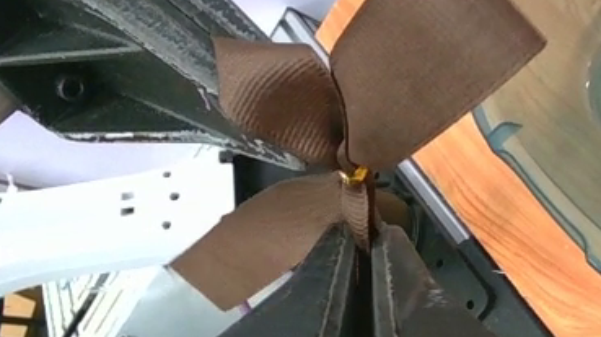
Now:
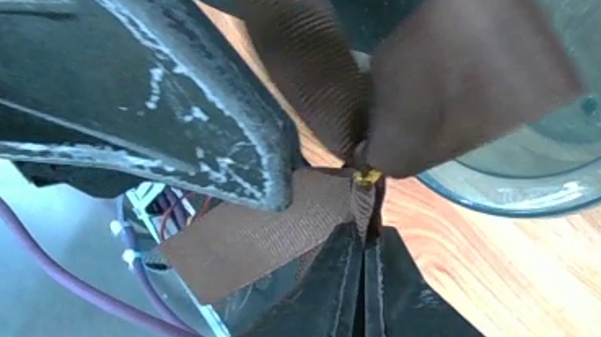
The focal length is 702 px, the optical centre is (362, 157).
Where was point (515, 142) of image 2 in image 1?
out of view
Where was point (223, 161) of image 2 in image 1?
moved
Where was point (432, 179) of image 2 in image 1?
out of view
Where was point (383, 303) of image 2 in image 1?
on the gripper
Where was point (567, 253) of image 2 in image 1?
out of view
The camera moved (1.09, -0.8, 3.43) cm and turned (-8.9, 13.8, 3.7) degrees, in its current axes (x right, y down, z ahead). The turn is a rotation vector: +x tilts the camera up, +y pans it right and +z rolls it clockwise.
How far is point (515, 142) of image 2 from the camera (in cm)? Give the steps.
Match in image 1: out of view, so can't triangulate
Estimated depth: about 35.5 cm
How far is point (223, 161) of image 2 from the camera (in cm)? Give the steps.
Match in image 1: it moved, so can't triangulate
Estimated depth: about 9.2 cm
